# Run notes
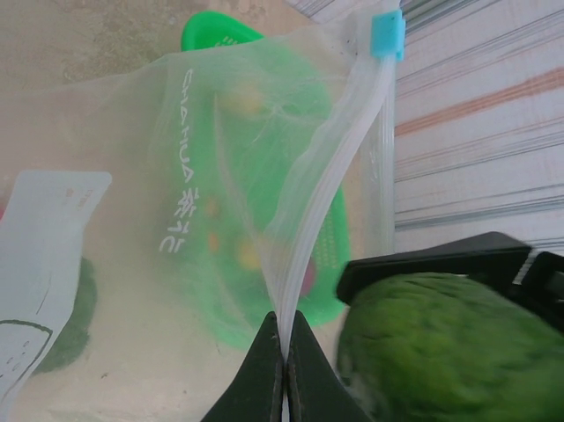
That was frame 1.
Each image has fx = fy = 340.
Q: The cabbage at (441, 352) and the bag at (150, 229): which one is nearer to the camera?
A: The cabbage.
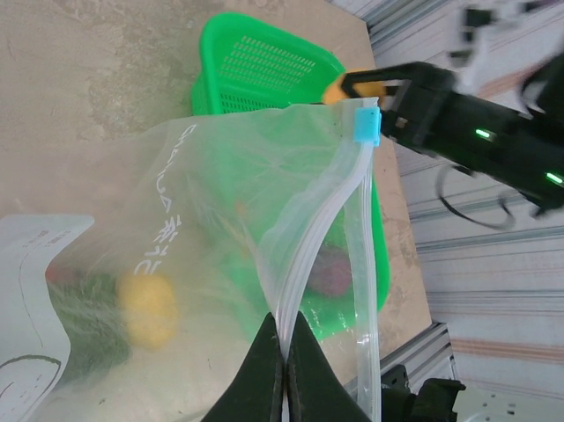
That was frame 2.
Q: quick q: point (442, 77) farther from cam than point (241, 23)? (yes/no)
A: No.
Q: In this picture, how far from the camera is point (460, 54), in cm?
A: 29 cm.
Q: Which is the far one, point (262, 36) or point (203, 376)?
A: Point (262, 36).
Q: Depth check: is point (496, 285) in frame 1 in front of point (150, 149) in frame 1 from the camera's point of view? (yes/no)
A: Yes.
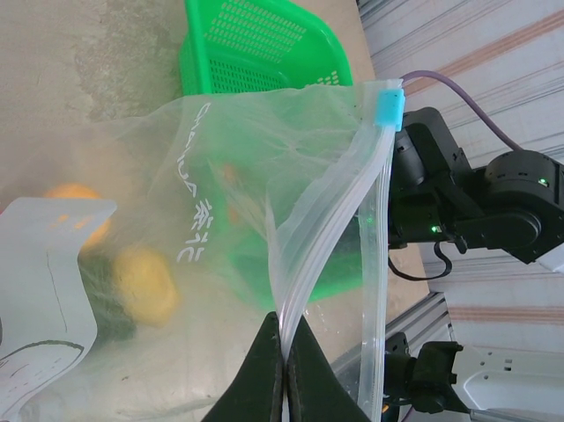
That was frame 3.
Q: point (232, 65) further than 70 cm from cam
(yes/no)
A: No.
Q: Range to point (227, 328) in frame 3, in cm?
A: 37 cm.
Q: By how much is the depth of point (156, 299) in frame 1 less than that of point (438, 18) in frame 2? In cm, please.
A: 37 cm.
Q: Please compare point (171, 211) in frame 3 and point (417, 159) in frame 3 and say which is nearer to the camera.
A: Point (417, 159) in frame 3.
